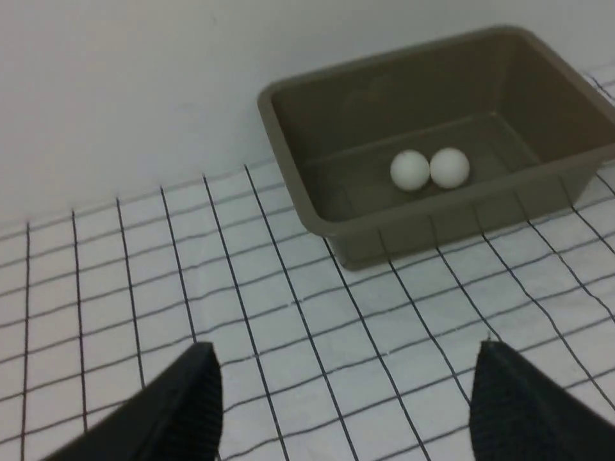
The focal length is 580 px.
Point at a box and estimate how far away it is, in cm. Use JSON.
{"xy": [475, 91], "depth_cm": 63.6}
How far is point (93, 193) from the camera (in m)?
0.612
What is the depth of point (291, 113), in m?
0.574
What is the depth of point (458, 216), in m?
0.496
